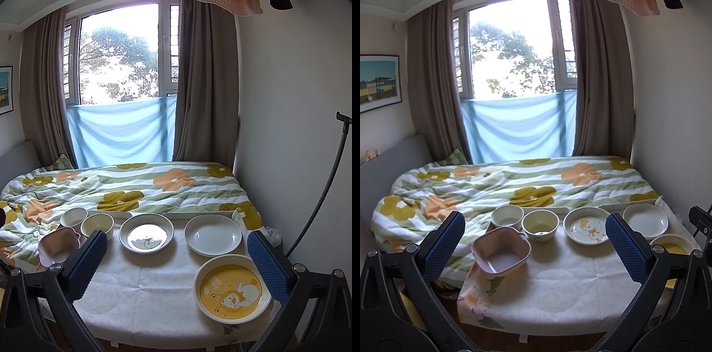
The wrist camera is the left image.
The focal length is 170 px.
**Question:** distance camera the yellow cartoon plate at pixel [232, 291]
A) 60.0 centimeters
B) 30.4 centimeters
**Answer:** B) 30.4 centimeters

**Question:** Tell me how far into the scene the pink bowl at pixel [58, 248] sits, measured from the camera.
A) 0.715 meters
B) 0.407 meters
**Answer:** B) 0.407 meters

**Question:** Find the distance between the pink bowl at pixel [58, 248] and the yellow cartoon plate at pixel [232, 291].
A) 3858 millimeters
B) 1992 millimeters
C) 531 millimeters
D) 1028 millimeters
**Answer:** C) 531 millimeters

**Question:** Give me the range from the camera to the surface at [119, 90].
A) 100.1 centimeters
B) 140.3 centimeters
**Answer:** B) 140.3 centimeters

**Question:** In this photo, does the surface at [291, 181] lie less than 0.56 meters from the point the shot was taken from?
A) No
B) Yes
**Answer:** A) No

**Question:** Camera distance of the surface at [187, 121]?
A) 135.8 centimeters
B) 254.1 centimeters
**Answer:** A) 135.8 centimeters

